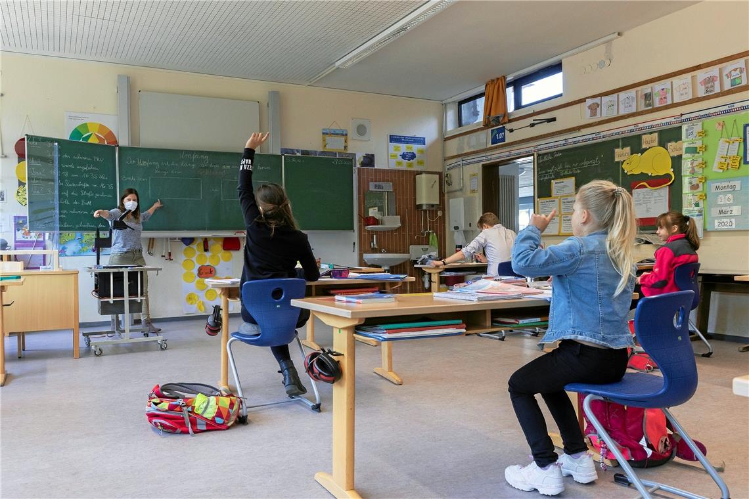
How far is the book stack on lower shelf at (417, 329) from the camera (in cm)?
200.2
